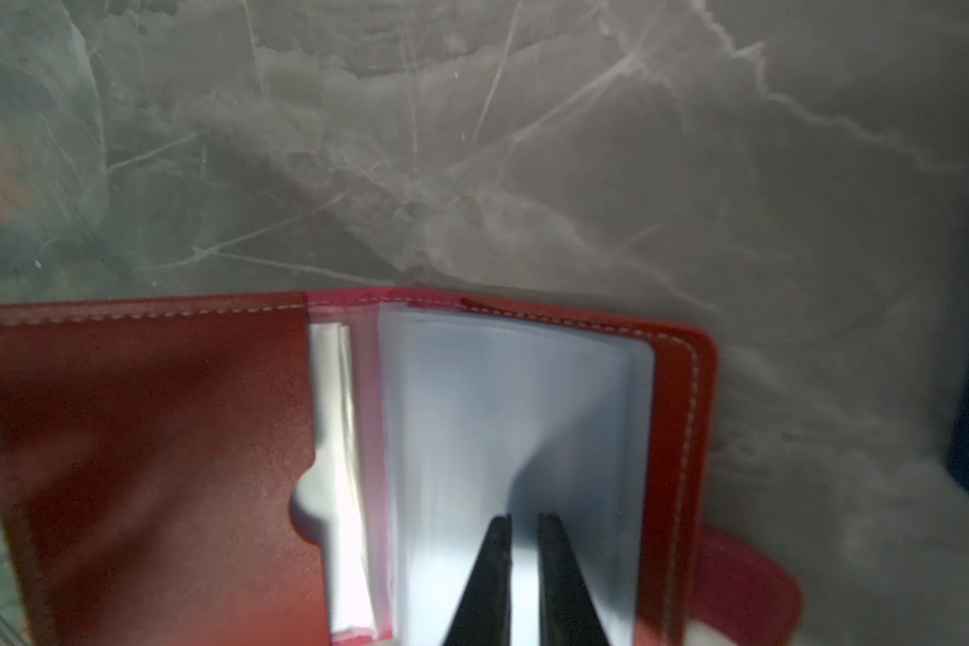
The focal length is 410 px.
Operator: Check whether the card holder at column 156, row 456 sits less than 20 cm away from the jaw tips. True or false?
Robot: True.
